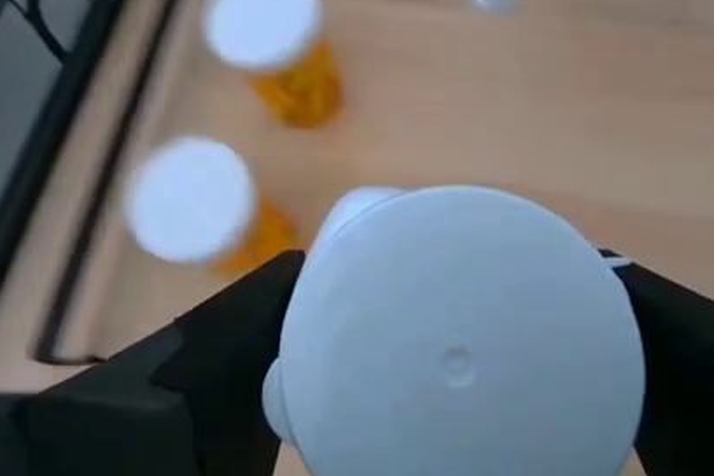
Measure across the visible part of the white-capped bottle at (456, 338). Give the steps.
True size: about 4.2 cm
Opposite edges: (280, 338), (641, 338)
Size in the image = 641 - 280 = 361 px
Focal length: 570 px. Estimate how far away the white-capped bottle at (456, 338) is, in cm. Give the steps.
Depth = focal length * true size / size in the image = 570 * 4.2 / 361 = 6.6 cm
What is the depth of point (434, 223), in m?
0.065
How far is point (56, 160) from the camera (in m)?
0.452
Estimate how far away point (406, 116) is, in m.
0.269
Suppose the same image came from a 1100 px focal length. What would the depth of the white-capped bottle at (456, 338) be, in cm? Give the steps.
Depth = focal length * true size / size in the image = 1100 * 4.2 / 361 = 12.8 cm
